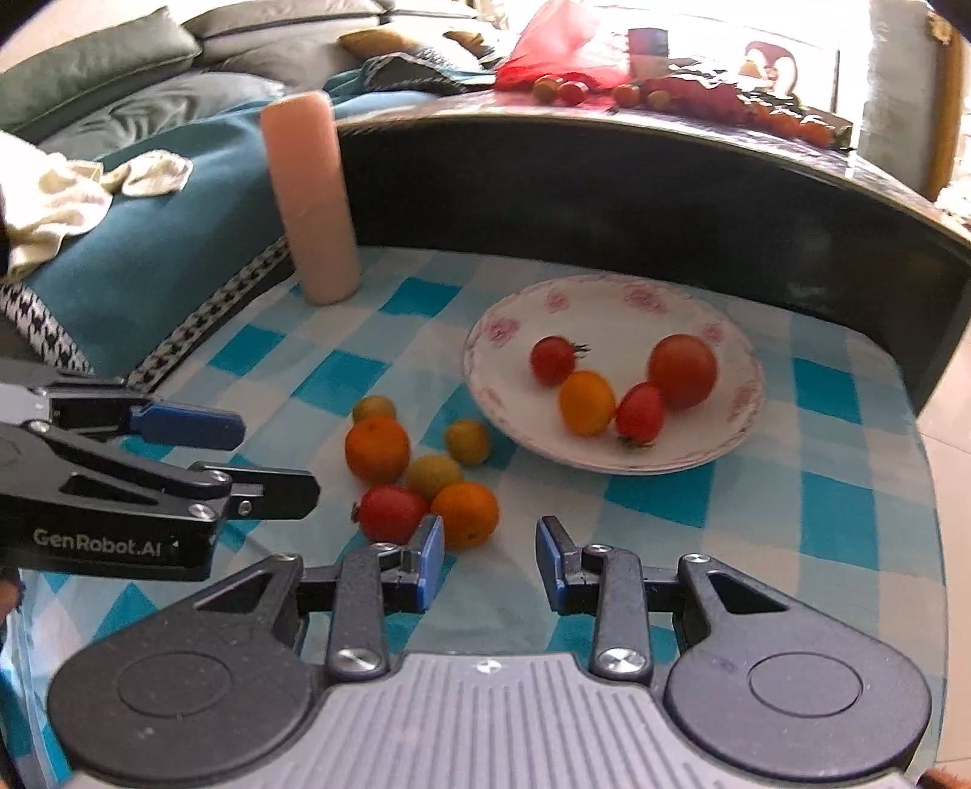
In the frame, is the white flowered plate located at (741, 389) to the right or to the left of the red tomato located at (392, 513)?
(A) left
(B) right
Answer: B
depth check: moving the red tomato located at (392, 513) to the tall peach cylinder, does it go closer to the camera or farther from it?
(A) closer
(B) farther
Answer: B
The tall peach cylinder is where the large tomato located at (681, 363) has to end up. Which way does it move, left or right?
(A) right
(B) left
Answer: B
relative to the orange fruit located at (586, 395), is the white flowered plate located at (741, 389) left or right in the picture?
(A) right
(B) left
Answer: A
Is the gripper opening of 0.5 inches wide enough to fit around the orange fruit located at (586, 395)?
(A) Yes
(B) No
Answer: B
